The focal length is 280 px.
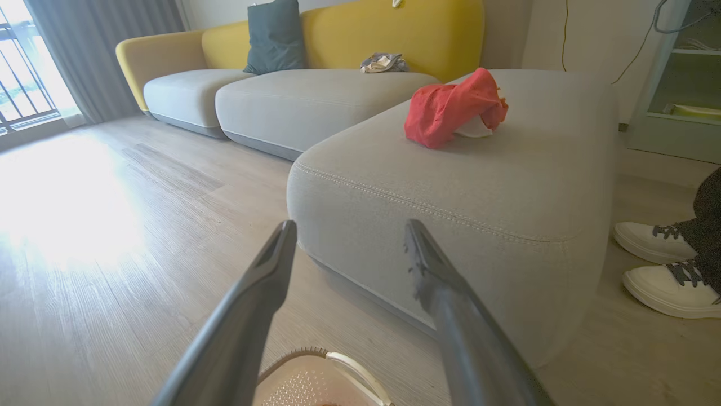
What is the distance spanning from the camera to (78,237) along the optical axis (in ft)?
3.241

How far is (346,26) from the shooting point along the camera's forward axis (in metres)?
1.405

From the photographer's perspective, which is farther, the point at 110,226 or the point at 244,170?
the point at 244,170

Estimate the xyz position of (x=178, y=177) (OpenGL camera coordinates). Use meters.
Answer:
(-0.873, 0.083, -1.333)

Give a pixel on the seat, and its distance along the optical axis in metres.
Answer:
[479,185], 0.400 metres

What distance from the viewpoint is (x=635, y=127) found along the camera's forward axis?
4.001 ft

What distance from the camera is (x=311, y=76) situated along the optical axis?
132.5cm

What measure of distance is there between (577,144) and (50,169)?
8.448ft

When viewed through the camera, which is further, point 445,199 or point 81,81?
point 81,81

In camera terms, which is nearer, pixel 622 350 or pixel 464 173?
pixel 464 173

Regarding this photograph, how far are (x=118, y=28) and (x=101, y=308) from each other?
3.069 metres

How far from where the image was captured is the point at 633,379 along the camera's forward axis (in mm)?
482

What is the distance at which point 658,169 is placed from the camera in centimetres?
109.8

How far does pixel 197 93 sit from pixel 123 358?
1400 mm

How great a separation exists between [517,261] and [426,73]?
1105 mm

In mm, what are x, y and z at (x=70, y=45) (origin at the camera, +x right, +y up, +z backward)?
(-2536, 1320, -2281)

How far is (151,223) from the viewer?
1.024 m

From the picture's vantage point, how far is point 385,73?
3.837ft
